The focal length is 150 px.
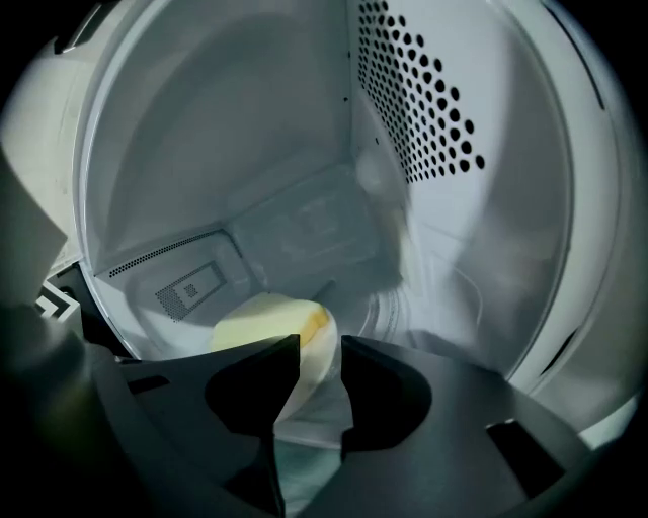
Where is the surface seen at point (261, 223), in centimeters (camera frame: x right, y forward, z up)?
(-11.2, 27.7, 6.9)

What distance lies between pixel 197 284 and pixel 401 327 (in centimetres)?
30.8

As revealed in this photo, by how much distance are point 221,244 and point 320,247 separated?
202 millimetres

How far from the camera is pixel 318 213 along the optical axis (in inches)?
9.89

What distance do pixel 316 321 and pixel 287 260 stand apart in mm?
195

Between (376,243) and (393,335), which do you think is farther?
(376,243)

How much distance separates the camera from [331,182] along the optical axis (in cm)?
22.7

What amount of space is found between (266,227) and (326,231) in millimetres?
115

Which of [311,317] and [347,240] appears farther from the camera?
[347,240]

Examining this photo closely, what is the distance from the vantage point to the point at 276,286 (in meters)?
0.313

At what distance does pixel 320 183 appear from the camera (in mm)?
231

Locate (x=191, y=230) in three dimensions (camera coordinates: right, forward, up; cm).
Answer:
(-21.5, 20.9, 4.8)

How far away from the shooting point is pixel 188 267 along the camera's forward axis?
0.216 metres

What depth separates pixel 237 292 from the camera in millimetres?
286

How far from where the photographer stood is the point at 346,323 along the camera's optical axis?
0.149 meters

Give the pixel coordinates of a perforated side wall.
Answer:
(415,102)

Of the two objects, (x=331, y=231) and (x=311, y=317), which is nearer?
(x=311, y=317)

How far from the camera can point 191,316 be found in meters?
0.198
